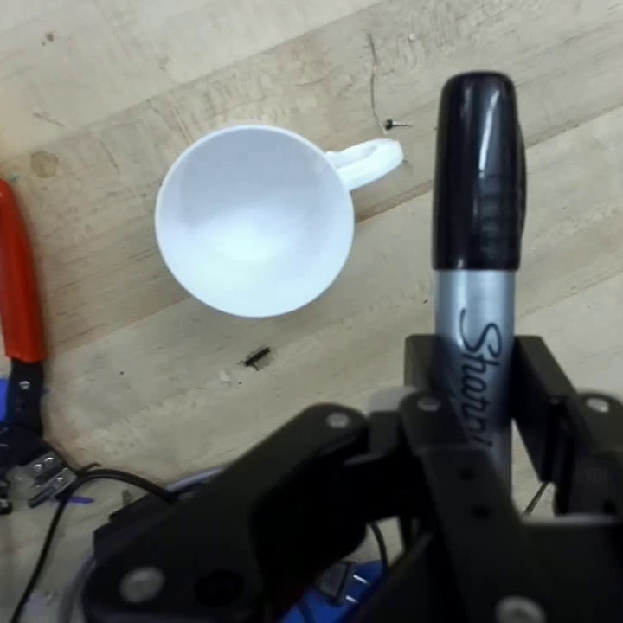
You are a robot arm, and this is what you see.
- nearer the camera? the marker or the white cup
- the marker
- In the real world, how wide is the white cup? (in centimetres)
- about 7.2 cm
